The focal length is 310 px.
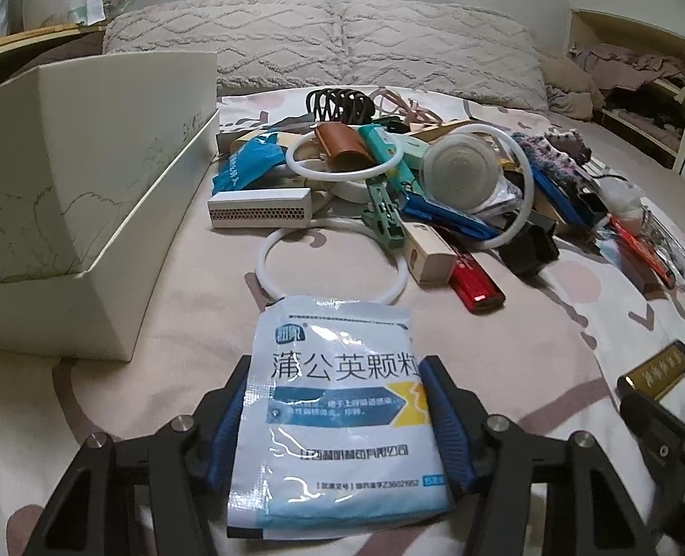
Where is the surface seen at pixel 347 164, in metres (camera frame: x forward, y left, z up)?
(0.196, -0.004, 0.074)

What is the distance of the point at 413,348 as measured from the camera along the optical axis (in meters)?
0.116

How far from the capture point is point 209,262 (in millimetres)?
162

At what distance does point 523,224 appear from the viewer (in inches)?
6.23

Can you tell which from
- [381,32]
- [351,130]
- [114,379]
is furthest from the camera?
[381,32]

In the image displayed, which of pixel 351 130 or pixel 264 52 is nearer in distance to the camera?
pixel 351 130

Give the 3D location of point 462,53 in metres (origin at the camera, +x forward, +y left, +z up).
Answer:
(0.662, -0.338, 0.629)

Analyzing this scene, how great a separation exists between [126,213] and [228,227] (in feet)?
0.262

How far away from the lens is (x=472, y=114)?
1.572ft

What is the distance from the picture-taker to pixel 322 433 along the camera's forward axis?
0.085 meters

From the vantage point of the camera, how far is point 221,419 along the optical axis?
0.077 metres

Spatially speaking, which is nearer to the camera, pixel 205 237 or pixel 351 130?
pixel 205 237

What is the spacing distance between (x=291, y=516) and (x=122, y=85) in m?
0.165

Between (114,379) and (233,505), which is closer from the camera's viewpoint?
(233,505)

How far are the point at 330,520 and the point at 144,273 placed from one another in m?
0.130

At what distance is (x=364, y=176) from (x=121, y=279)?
0.142 metres

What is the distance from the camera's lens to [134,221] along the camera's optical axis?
0.376 ft

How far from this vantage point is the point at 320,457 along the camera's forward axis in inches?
3.09

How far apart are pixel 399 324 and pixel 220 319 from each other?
0.078 m

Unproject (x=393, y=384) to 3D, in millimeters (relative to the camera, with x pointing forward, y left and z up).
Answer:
(100, -17, -36)

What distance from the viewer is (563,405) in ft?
0.321

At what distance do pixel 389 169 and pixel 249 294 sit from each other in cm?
11.4

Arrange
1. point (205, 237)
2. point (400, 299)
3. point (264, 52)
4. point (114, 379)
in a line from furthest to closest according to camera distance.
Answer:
point (264, 52) → point (205, 237) → point (400, 299) → point (114, 379)
